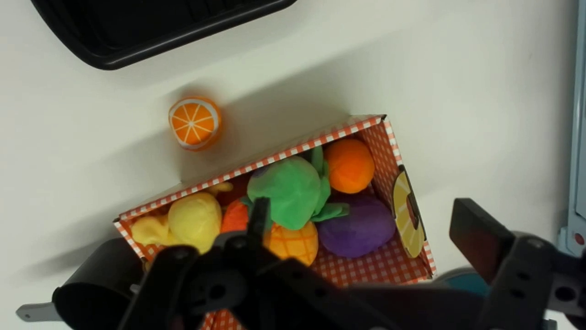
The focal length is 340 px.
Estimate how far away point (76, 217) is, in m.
0.430
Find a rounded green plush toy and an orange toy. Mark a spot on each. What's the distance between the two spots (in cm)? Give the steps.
Rounded green plush toy: pixel (291, 181), depth ≈ 28.9 cm
Orange toy: pixel (194, 113), depth ≈ 33.1 cm
Gap in the image plane ≈ 11.6 cm
Depth gap = 33.1 − 28.9 = 4.2 cm
Distance = √(gap in the image plane² + depth gap²) = √(11.6² + 4.2²) = 12.3 cm
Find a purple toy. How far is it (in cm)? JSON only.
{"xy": [353, 234], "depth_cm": 34.7}
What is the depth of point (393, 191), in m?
0.273
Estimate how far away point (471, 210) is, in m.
0.141
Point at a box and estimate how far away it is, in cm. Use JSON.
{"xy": [387, 266], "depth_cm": 35.7}
